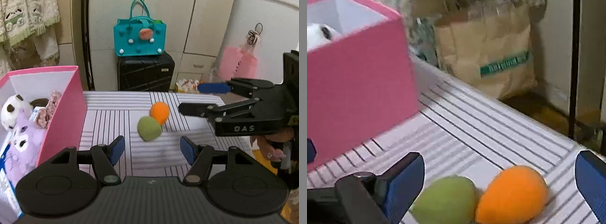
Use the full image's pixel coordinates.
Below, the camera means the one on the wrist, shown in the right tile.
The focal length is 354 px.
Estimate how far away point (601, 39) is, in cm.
124.3
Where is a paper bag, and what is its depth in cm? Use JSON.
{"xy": [489, 55], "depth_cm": 108.8}
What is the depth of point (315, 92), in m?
0.259
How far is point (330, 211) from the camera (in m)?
0.087
